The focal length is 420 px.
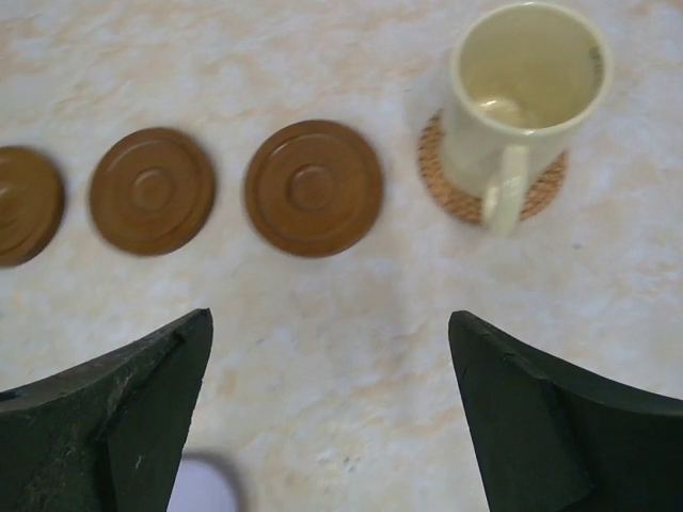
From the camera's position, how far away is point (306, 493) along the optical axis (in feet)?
0.924

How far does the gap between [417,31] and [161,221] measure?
0.854ft

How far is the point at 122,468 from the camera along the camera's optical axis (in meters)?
0.084

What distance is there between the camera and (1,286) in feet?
1.137

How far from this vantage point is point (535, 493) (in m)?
0.084

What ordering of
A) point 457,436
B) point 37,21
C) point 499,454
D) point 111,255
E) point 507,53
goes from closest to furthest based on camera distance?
point 499,454
point 507,53
point 457,436
point 111,255
point 37,21

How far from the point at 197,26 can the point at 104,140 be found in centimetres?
13.3

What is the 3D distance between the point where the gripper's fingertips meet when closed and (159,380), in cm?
6.3

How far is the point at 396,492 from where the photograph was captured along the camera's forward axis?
274mm

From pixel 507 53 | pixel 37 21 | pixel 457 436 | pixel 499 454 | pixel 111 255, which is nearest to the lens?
pixel 499 454

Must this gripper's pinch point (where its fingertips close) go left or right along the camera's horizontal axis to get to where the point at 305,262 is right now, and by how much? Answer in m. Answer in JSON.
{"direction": "left", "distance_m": 0.023}

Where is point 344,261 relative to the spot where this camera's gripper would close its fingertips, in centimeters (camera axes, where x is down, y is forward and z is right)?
(-1.8, 16.3, 0.6)

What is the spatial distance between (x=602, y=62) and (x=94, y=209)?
0.364 m

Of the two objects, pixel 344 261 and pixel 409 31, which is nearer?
pixel 344 261

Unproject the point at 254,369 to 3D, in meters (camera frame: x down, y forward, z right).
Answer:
(0.080, 0.304, -0.063)

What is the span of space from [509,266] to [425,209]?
0.072 meters

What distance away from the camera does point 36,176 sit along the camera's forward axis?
353 millimetres

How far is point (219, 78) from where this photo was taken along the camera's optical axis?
361 millimetres

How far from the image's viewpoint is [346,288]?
0.307m

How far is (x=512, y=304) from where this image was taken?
28.9cm

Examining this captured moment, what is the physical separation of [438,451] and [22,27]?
0.530 metres

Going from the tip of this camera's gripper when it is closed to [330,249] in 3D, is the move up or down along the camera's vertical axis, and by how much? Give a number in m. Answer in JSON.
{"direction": "up", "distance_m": 0.028}

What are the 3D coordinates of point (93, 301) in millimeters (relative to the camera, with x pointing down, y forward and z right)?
(34, 333, -199)

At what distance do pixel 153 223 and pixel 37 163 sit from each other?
0.415 feet

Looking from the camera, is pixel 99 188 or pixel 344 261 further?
pixel 99 188

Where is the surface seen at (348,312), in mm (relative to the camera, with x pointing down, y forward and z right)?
(38, 304, 5)
